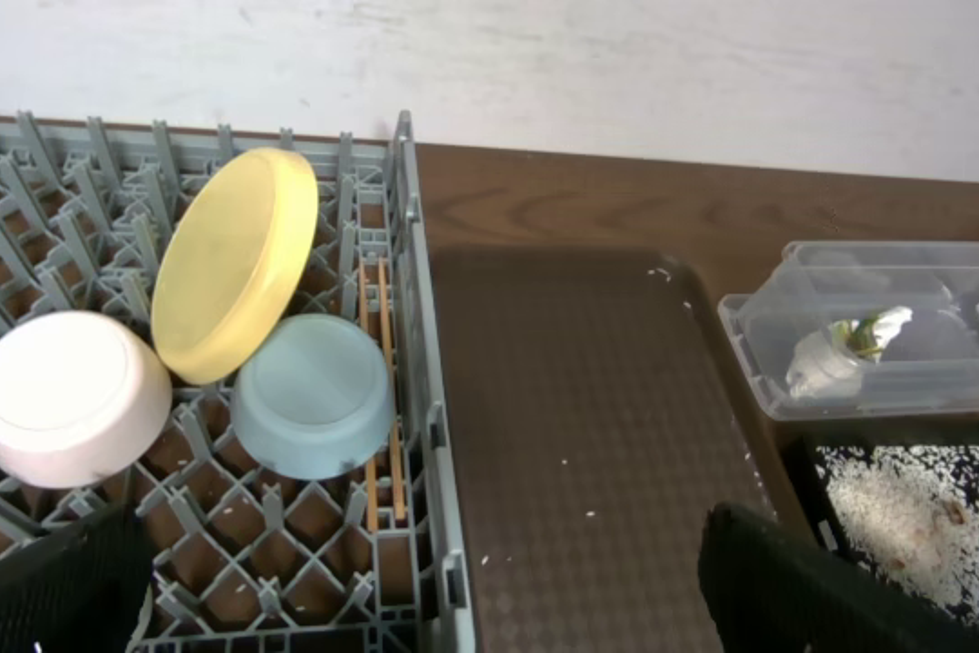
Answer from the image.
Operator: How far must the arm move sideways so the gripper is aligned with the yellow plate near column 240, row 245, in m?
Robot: left 0.118 metres
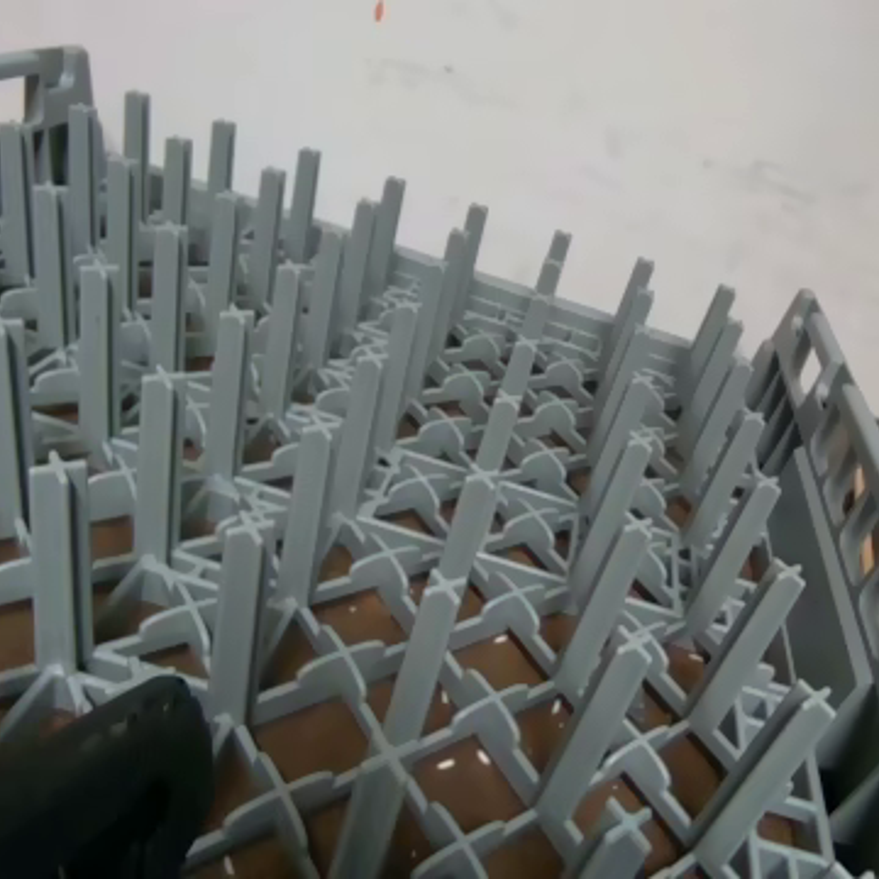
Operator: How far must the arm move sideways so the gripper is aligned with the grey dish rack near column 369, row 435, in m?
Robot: left 0.072 metres
